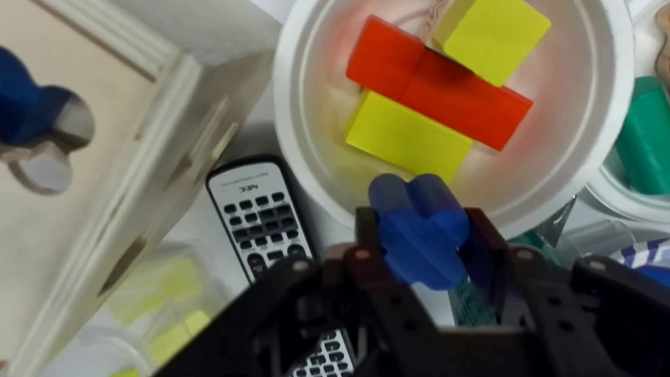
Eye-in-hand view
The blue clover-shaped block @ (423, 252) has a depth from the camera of 16 centimeters.
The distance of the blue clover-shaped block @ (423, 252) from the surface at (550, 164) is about 9 centimeters.
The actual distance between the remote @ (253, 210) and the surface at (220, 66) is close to 15 centimeters.
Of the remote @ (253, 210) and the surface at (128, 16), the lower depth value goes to the surface at (128, 16).
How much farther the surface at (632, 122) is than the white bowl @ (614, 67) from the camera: 4 centimeters.
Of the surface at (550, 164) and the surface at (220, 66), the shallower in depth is the surface at (220, 66).
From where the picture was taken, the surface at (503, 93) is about 20 centimeters away.
